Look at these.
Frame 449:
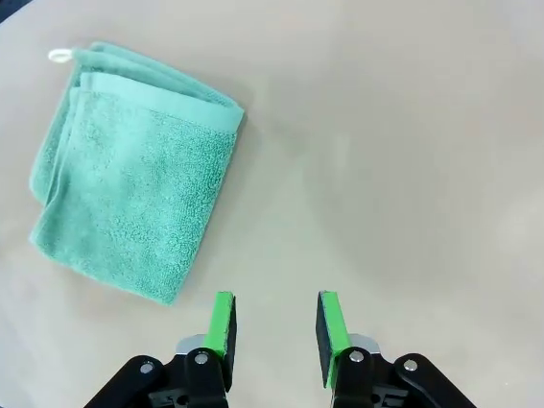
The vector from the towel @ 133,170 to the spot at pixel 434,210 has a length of 25.2 cm.
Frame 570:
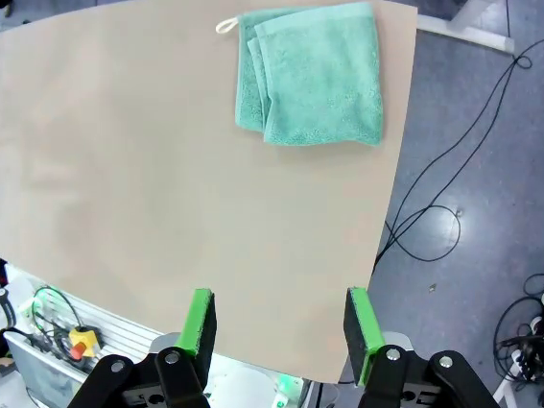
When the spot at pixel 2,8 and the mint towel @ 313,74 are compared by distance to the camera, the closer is the mint towel @ 313,74.
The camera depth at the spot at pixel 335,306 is 50.9 cm.
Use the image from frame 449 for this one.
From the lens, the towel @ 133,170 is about 28.1 cm away.
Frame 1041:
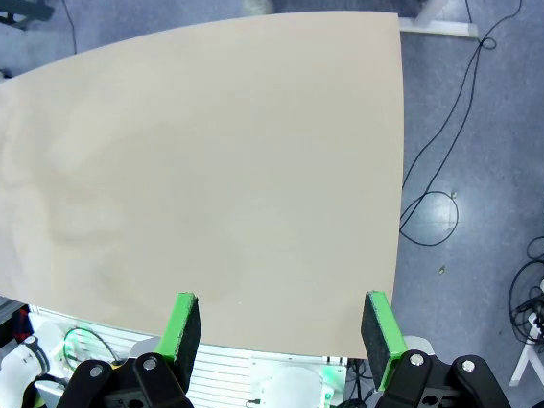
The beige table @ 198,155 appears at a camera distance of 57.8 cm.
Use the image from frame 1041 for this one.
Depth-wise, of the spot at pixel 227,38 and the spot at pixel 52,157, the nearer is the spot at pixel 227,38.
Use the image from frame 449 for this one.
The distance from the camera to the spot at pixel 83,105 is 28.6 cm.
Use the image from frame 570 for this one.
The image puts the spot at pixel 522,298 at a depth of 123.8 cm.
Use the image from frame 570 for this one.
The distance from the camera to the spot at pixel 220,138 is 49.5 cm.
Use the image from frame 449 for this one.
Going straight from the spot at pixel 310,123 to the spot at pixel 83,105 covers 20.9 cm.
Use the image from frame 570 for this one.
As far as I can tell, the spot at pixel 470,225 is 125.4 cm from the camera.
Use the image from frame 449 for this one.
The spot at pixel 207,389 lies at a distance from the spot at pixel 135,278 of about 22.0 cm.
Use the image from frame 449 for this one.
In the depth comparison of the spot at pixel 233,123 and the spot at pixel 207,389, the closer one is the spot at pixel 207,389.
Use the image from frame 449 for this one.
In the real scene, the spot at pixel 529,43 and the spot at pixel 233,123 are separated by 26.1 cm, point to point.
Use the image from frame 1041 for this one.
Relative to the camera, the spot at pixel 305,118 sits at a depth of 53.0 cm.
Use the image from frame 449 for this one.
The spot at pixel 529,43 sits 21.2 cm from the camera.
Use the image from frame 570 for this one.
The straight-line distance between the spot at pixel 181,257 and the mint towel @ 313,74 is 35.7 cm.
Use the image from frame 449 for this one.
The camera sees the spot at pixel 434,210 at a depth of 25.9 cm.
